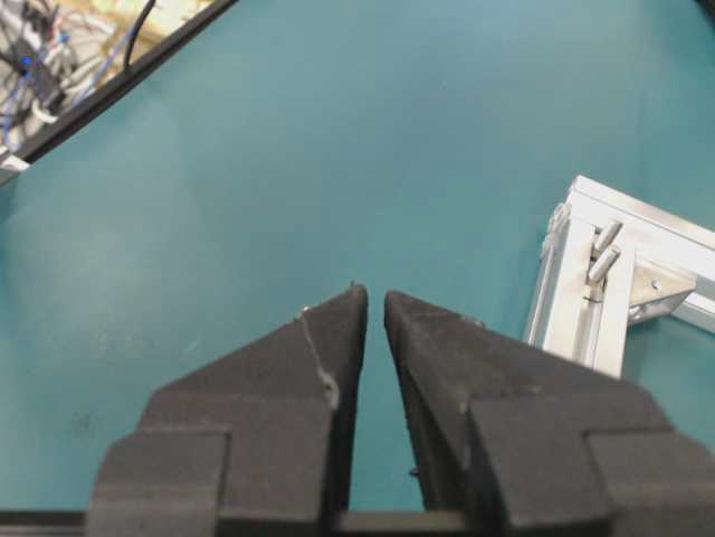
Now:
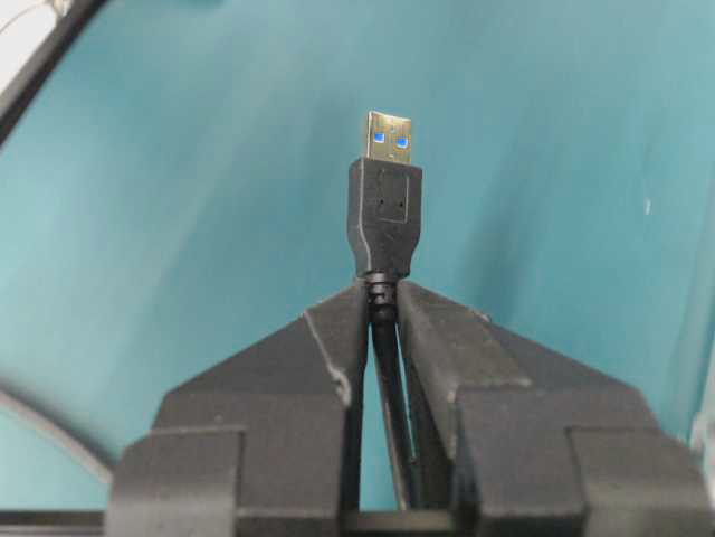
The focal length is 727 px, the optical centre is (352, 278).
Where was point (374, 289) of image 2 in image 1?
moved
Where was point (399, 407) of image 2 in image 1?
moved
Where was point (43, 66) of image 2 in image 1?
out of view
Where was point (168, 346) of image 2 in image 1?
out of view
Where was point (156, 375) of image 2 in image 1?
out of view
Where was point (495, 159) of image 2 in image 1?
out of view
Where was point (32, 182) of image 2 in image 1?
out of view
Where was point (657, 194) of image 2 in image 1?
out of view
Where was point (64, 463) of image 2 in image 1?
out of view
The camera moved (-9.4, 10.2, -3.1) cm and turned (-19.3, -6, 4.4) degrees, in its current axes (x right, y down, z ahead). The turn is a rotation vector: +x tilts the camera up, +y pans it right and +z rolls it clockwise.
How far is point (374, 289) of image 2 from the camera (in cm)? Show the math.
Same point in image 1: it moved, so can't triangulate
Depth ≈ 15.7 cm
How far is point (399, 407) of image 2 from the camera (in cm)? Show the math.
Same point in image 1: it moved, so can't triangulate
Depth ≈ 15.2 cm
